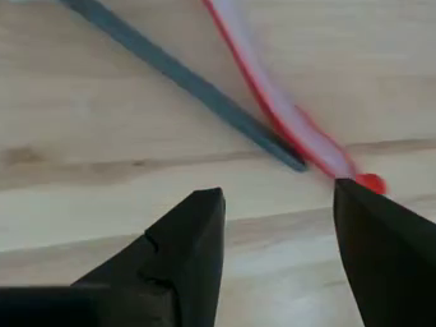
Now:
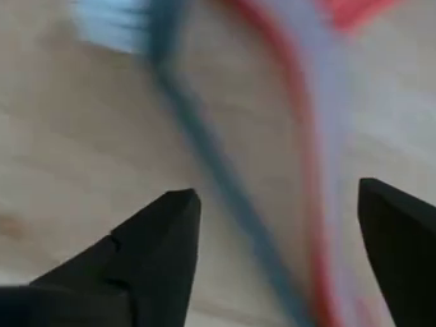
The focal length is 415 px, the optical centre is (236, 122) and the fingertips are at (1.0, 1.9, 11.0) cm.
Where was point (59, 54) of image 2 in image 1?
[1, 18]
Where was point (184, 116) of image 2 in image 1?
[116, 28]
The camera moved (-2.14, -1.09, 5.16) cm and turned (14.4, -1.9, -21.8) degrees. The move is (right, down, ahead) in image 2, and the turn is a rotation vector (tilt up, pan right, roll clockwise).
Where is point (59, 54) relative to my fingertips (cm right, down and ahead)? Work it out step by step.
Match in image 1: (1, 18)
Lens distortion: small
Without the rotation = (1, 18) rotated by (-14.4, 1.9, 21.8) degrees = (63, 52)
Parallax in x = 63 - 59 = 4 px, too small to triangulate
Estimated depth ≈ 14.5 cm
Right of the camera = (x - centre x) · depth / focal length = (59 - 236) · 14.5 / 415 = -6.2 cm
Down from the camera = (y - centre y) · depth / focal length = (54 - 122) · 14.5 / 415 = -2.4 cm
Offset = (right, down, depth) - fingertips = (-6.2, -2.4, 14.5) - (1.0, 1.9, 11.0) = (-7.2, -4.3, 3.5) cm
Is that point where the fingertips would close? no
